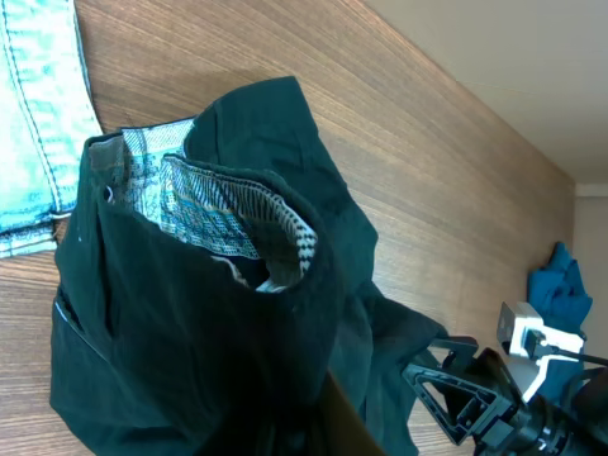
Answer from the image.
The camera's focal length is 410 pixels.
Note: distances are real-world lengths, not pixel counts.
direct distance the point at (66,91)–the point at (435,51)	49cm
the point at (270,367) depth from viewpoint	8cm
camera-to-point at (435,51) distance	57cm
